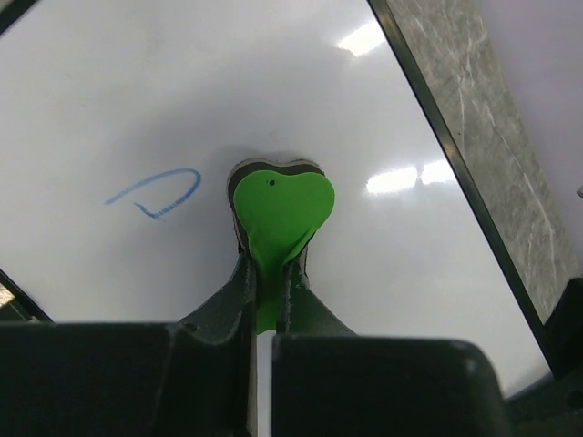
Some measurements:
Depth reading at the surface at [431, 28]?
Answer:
375 millimetres
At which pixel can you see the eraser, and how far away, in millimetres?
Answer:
[281, 208], 126 millimetres
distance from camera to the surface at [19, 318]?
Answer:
179 millimetres
